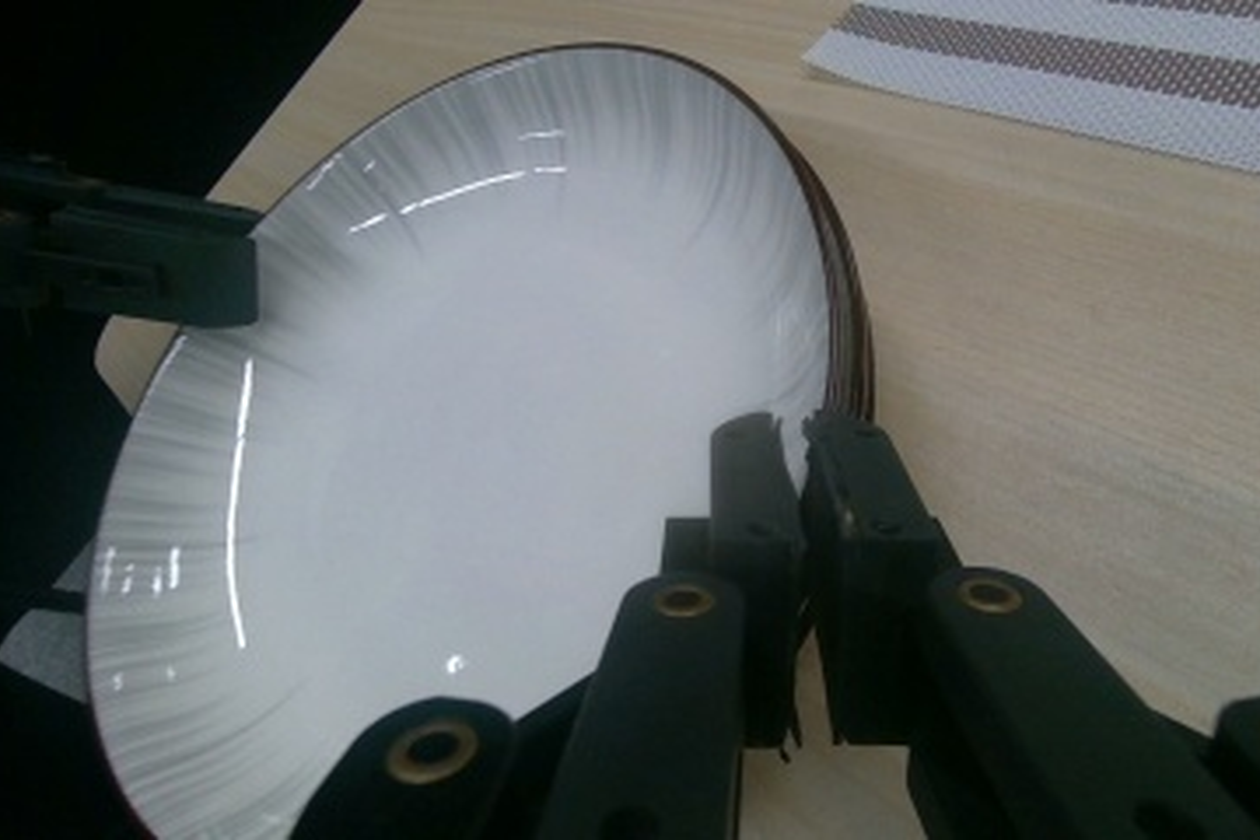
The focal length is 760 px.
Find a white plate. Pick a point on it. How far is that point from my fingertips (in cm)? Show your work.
Where the fingertips would meet: at (783, 464), depth ≈ 11.2 cm
White plate: at (558, 281), depth ≈ 19.3 cm
Forward = object depth - fingertip depth = 19.3 - 11.2 = 8.1 cm
Right of the fingertips ≈ -5.1 cm
Down from the fingertips ≈ -4.1 cm
Straight-line distance = √(forward² + right² + down²) = √(8.1² + (-5.1)² + (-4.1)²) = 10.4 cm
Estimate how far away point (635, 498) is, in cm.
16.3
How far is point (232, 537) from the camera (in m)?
0.194
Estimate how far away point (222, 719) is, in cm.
17.1
